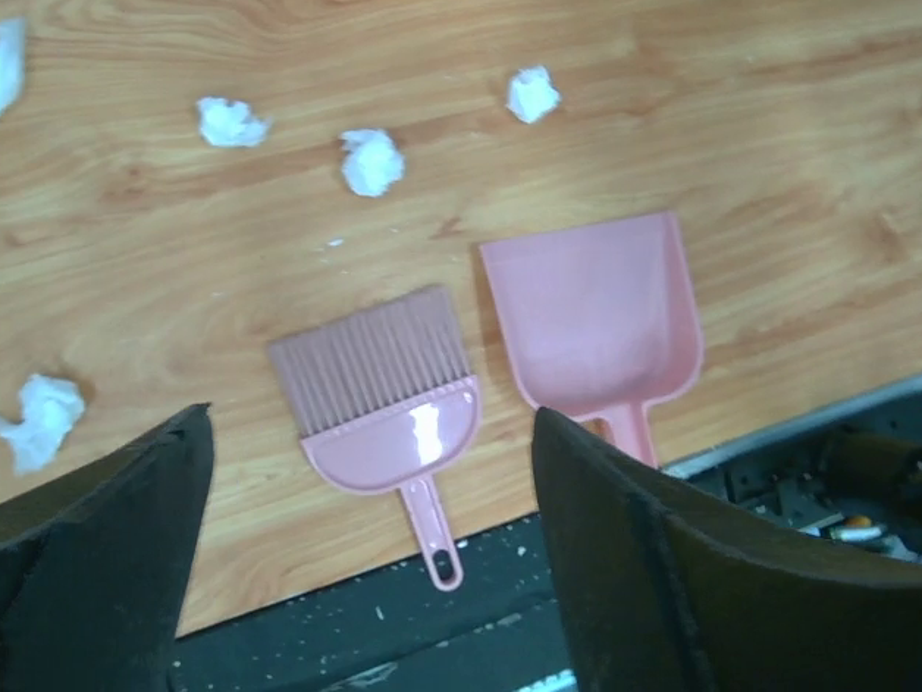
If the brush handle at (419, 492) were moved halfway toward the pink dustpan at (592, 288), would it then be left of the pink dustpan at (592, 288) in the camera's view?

Yes.

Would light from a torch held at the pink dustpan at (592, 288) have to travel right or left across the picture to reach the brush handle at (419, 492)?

Left.

